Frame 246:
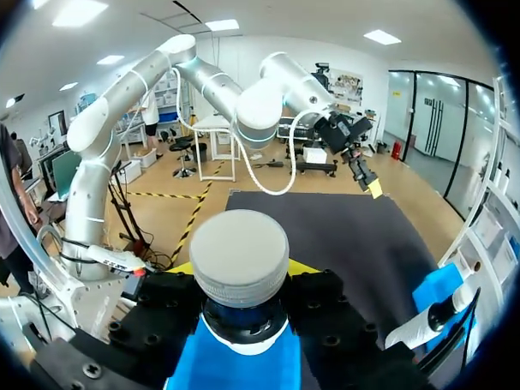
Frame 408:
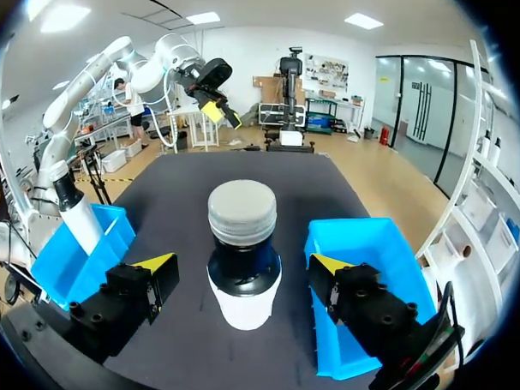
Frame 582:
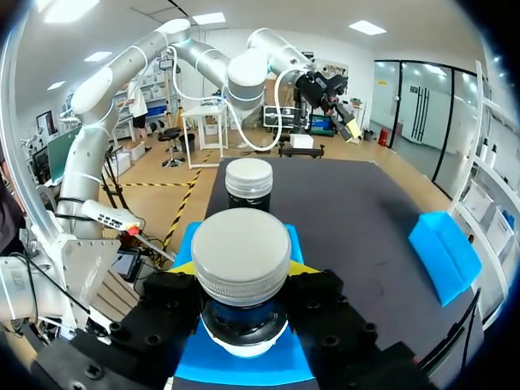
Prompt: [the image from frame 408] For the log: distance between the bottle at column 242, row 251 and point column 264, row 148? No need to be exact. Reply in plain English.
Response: The direct distance between the bottle at column 242, row 251 and point column 264, row 148 works out to 279cm.

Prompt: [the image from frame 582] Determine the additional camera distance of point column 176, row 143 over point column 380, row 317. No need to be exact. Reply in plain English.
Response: Relative to point column 380, row 317, point column 176, row 143 is further back by 237cm.

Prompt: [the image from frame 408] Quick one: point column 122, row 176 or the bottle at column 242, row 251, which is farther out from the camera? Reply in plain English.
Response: Of the two, the bottle at column 242, row 251 and point column 122, row 176, the farther is point column 122, row 176.

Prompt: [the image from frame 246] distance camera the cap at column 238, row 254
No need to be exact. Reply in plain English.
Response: By my estimate, the cap at column 238, row 254 is 7cm from the camera.

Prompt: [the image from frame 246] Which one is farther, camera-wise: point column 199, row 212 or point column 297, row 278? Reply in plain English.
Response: Out of point column 199, row 212 and point column 297, row 278, the one further from the camera is point column 199, row 212.

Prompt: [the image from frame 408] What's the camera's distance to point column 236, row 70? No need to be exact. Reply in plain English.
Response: Measured from the camera, point column 236, row 70 is 338cm away.

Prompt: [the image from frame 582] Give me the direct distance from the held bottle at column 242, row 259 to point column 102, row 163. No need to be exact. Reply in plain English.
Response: Measured in 3D, the distance from the held bottle at column 242, row 259 to point column 102, row 163 is 52cm.

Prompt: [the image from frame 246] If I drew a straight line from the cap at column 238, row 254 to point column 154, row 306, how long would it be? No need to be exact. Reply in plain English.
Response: The distance separating the cap at column 238, row 254 and point column 154, row 306 is roughly 5cm.

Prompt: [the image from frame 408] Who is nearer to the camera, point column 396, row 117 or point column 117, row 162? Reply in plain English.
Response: Comparing point column 396, row 117 and point column 117, row 162, the smaller distance from the camera belongs to point column 117, row 162.

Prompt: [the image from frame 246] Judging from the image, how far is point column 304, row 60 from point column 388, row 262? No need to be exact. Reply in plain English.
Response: Taking depth into account, point column 304, row 60 and point column 388, row 262 are 435cm apart.

